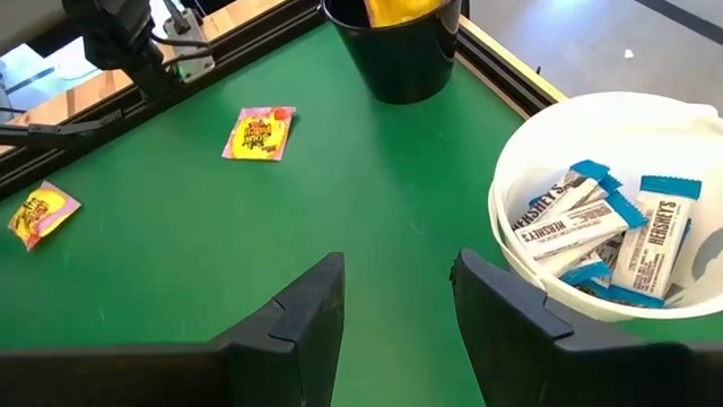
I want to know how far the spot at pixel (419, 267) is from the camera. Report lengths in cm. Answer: 33.7 centimetres
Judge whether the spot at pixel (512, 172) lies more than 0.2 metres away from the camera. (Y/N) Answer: Y
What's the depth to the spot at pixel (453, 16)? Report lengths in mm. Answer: 355 millimetres
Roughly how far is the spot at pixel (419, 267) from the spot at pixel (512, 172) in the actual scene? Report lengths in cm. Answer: 12.5 centimetres
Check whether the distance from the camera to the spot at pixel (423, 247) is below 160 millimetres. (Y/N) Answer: N
